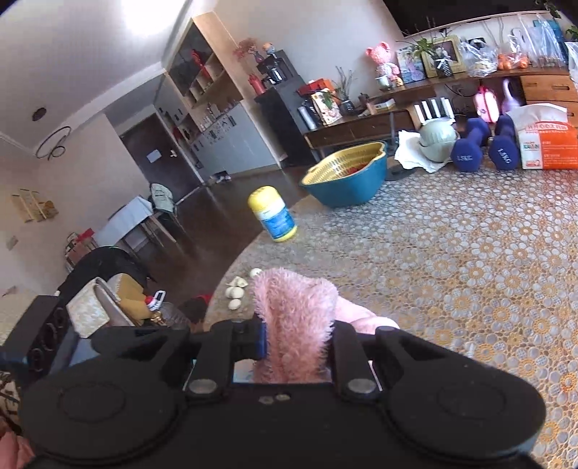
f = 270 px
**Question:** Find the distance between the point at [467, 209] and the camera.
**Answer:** I'd estimate 32.8 centimeters.

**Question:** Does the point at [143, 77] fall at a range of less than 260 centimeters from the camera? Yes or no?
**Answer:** No

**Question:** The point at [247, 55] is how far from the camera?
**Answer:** Estimated at 240.7 centimeters.

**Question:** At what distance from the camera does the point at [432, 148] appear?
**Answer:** I'd estimate 44.5 centimeters.

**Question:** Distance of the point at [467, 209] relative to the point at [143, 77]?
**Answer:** I'd say 474.0 centimeters.

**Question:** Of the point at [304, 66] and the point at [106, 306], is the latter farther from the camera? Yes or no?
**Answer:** No

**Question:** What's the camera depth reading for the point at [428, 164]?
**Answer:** 47.5 centimeters from the camera.

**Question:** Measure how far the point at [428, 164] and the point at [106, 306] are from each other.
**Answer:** It's about 102.4 centimeters.

